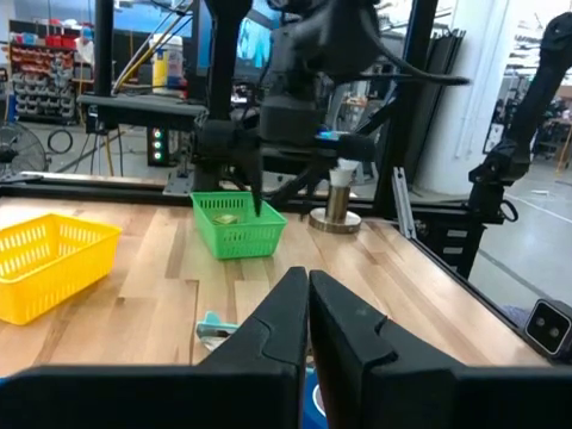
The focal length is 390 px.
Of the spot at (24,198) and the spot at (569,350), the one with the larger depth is the spot at (24,198).
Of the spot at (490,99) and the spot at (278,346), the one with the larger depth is the spot at (490,99).
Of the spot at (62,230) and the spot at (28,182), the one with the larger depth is the spot at (28,182).
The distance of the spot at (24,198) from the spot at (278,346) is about 78.8 cm.
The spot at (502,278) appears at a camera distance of 242.2 cm.
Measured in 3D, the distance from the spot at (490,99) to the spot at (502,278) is 182.8 cm.
